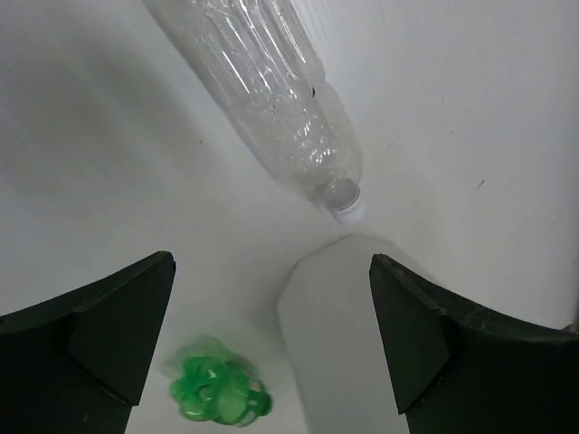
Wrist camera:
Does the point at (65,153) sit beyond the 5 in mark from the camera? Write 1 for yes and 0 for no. 1
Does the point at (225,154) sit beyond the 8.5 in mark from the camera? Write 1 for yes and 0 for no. 1
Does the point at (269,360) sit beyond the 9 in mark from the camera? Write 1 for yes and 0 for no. 1
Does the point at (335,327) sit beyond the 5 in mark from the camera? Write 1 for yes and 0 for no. 1
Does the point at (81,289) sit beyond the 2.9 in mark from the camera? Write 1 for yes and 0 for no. 1
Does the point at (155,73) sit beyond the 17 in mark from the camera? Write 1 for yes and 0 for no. 0
